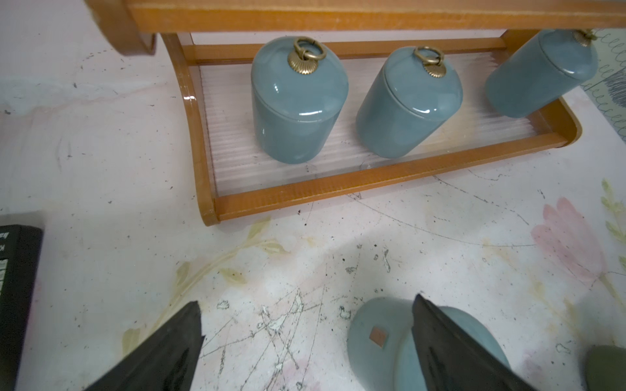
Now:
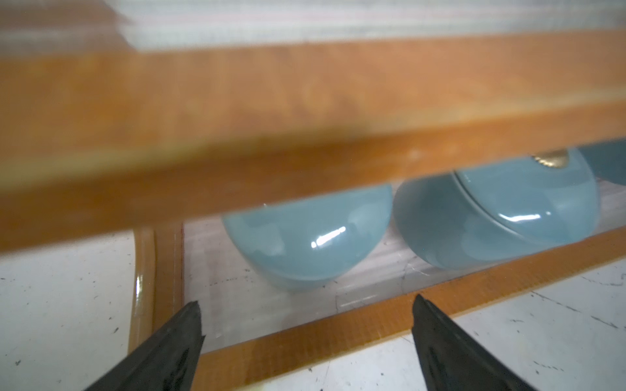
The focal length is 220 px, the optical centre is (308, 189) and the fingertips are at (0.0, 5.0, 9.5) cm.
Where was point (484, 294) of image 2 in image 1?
[407, 172]
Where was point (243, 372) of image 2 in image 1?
[260, 201]
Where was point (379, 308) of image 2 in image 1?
[342, 177]
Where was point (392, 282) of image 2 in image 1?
[353, 167]
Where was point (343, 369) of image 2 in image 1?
[319, 214]
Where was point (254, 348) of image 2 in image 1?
[265, 191]
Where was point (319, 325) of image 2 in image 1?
[304, 183]
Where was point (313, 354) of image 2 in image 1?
[301, 195]
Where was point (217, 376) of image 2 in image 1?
[245, 203]
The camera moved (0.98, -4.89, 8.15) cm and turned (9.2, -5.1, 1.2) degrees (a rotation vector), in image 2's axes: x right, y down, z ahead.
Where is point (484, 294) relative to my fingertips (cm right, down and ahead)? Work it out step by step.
Same point in image 1: (407, 172)
Lens distortion: small, but non-square pixels can throw off triangulation
Estimated depth ≈ 14.9 cm
Right of the camera ≈ 11.9 cm
Down from the camera ≈ 6.7 cm
Offset = (right, down, depth) − fingertips = (11.9, 6.7, 14.9) − (0.0, 5.0, 9.5) = (11.9, 1.7, 5.4) cm
If I closed now, would that point be between the fingertips? no
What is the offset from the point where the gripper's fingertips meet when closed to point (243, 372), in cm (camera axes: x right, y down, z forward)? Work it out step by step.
Same point in image 1: (260, 201)
Lens distortion: small
With the camera's turn undone = (260, 201) rotated by (-9.2, 5.1, -1.2) degrees = (280, 237)
Shift in y = 237 − 372 = -135 px
Pixels from centre = 237 − 189 = 48 px
Depth = (focal length × move down − pixels from centre × move ahead) / shift = (220 × (-4.89) − 48 × 8.15) / (-135) = (-1075.8 − 391.2) / (-135) = -1467 / (-135) = 10.9 cm
Right of the camera ≈ -3.3 cm
Down from the camera ≈ 8.5 cm
Offset = (right, down, depth) − fingertips = (-3.3, 8.5, 10.9) − (0.0, 5.0, 9.5) = (-3.3, 3.5, 1.4) cm
If I closed now, would that point be between the fingertips? no
